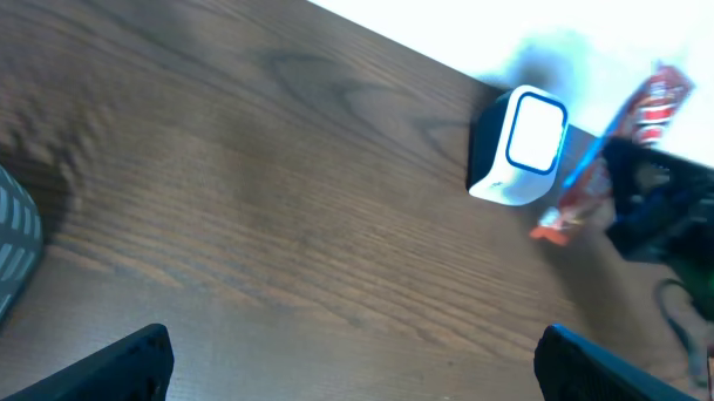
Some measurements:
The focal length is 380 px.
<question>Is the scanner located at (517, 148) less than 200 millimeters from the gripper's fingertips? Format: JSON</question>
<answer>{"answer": false}</answer>
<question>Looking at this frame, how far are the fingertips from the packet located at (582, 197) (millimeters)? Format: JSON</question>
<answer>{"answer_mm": 334}</answer>
